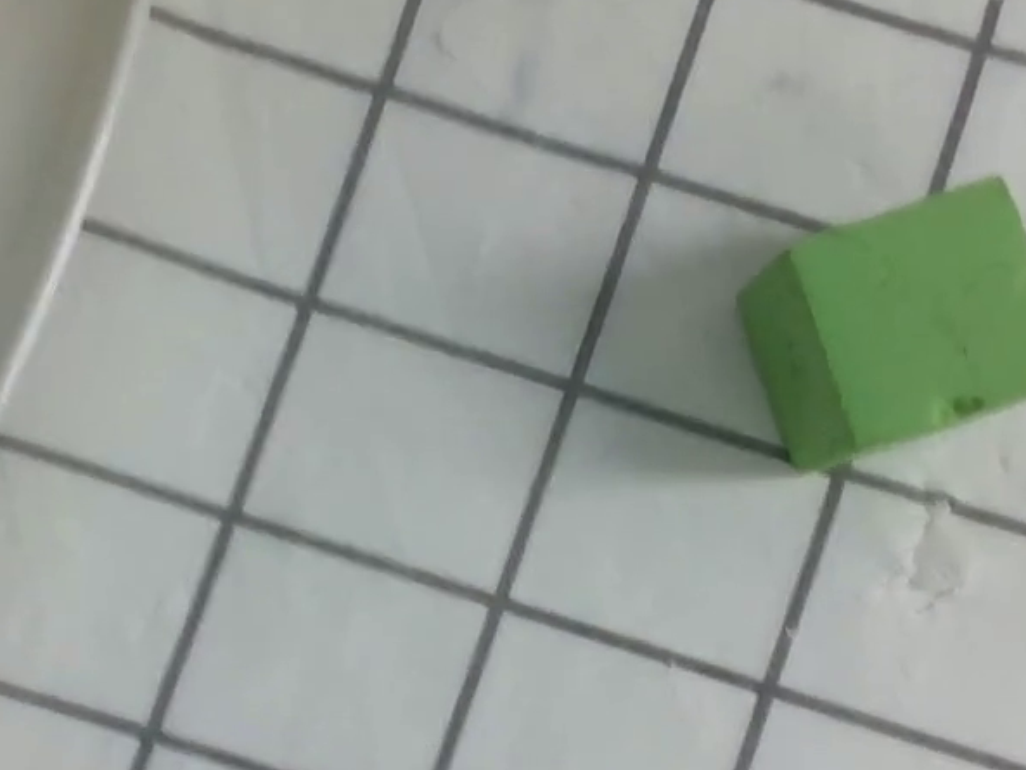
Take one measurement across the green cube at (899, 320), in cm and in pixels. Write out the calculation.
Physical size: about 3.4 cm
Edges: (866, 221), (936, 431)
Size in the image = sqrt((936 - 866)^2 + (431 - 221)^2) = 221 px
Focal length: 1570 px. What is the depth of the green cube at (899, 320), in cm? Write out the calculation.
Distance from the camera = focal length * physical size / size in the image = 1570 * 3.4 / 221 = 24.2 cm
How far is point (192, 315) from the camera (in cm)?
27.3
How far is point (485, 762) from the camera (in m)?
0.269
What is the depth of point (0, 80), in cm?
27.0
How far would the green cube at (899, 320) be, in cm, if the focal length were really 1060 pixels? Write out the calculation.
Distance from the camera = focal length * physical size / size in the image = 1060 * 3.4 / 221 = 16.3 cm
